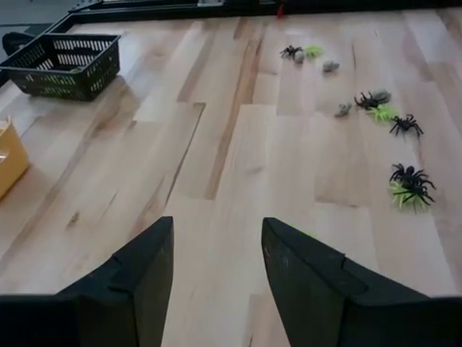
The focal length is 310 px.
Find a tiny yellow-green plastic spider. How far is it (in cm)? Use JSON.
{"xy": [383, 112], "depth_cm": 33.6}
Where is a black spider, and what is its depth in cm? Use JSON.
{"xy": [404, 124], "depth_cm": 31.8}
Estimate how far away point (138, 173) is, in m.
0.33
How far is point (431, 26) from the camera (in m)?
0.45
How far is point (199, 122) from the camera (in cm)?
37.1
